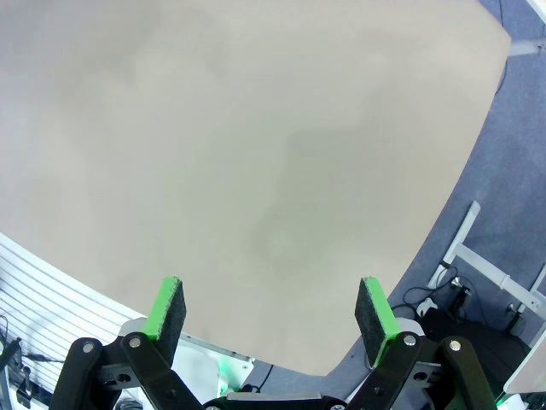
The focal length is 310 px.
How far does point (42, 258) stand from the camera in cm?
33.8

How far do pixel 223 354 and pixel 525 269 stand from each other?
200.4 cm

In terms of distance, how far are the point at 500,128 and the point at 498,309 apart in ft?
3.739

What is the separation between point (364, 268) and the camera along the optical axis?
382 mm

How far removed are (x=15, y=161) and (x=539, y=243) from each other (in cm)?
240.5

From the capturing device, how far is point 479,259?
1.198m

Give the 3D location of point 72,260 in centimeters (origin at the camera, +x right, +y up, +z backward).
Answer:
(-26.3, -6.5, -34.4)

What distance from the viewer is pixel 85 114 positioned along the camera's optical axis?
29.8cm

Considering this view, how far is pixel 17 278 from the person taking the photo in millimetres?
475

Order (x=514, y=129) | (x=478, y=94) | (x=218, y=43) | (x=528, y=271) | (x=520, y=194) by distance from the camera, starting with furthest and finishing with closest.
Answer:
(x=528, y=271) → (x=520, y=194) → (x=514, y=129) → (x=478, y=94) → (x=218, y=43)

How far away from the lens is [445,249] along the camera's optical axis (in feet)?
4.627

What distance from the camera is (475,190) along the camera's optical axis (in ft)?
4.397

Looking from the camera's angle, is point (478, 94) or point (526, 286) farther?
point (526, 286)

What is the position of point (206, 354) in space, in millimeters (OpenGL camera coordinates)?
(-125, -265, -521)

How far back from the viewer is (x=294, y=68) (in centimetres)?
31.1

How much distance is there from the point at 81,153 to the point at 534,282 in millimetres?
2463

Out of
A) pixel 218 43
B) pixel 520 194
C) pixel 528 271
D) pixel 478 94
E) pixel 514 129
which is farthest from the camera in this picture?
pixel 528 271

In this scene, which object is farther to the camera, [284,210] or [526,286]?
[526,286]

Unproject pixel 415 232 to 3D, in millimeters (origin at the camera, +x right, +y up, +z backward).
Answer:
(184, -28, -376)

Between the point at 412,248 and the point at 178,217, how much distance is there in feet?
0.975

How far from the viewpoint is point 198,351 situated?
1.696ft

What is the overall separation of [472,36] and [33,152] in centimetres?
59.2

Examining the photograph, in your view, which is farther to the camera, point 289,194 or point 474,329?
point 474,329
